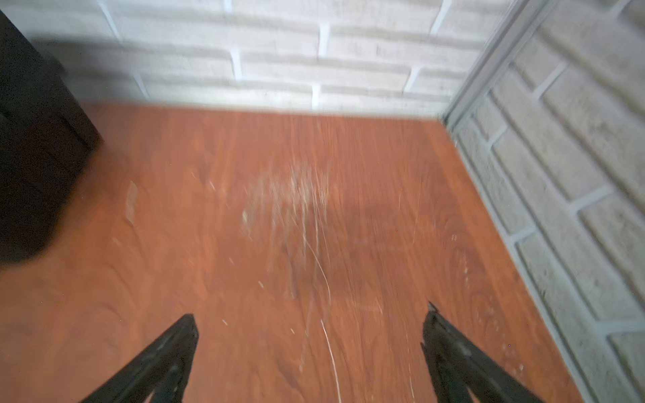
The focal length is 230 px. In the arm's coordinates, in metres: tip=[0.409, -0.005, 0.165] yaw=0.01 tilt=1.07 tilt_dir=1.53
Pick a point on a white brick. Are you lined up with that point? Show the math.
White brick: at (529, 183)
Spot straight below the gripper: (302, 349)
Error right in the image ≈ 0.308 m
Error up in the image ≈ 0.185 m
Image right, in the arm's axes = (cos(yaw), sin(yaw)) = (cos(0.01), sin(0.01)) = (1.000, 0.010)
Image up, in the arm's axes = (-sin(yaw), cos(yaw)) = (-0.010, 1.000)
Move = error right * image right + error up * image up = 0.308 * (1.000, 0.010) + 0.185 * (-0.010, 1.000) = (0.306, 0.188) m
Goal = tip + move = (0.409, -0.005) + (0.306, 0.188) = (0.715, 0.183) m
Length of the move = sqrt(0.306^2 + 0.188^2) = 0.359 m
Lined up (within 0.02 m)? 0.359 >= 0.02, so no
